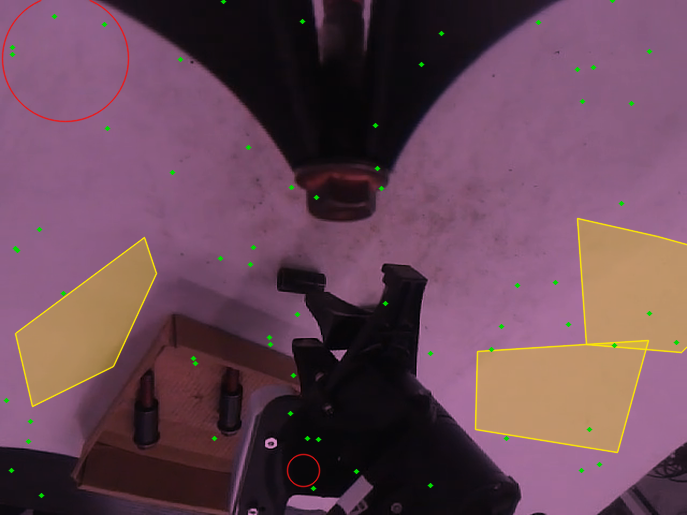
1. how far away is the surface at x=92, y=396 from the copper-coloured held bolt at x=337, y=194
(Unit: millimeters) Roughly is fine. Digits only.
378
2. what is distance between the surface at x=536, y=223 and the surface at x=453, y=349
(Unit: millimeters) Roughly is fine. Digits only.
136
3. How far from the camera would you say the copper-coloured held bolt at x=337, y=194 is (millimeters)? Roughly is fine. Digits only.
107
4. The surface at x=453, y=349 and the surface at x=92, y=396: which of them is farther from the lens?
surface at x=453, y=349
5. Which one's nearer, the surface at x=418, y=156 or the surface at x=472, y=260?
surface at x=418, y=156
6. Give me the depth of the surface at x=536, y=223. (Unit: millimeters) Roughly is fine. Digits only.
437
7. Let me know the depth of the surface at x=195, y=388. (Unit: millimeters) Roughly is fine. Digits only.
434
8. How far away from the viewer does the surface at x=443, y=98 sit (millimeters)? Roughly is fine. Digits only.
358
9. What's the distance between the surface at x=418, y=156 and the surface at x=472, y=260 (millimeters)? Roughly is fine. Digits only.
111
